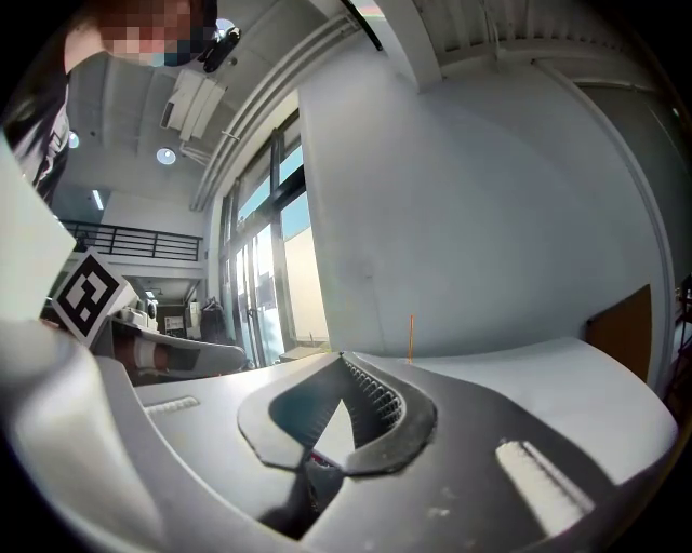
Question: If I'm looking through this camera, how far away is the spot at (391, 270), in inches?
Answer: 34.6

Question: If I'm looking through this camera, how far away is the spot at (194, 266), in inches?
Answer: 150.6

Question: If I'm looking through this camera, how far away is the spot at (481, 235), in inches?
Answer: 24.4

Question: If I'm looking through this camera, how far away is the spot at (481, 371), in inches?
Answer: 16.0

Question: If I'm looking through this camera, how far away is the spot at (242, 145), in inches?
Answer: 108.7

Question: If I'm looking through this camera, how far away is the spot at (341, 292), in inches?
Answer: 42.1

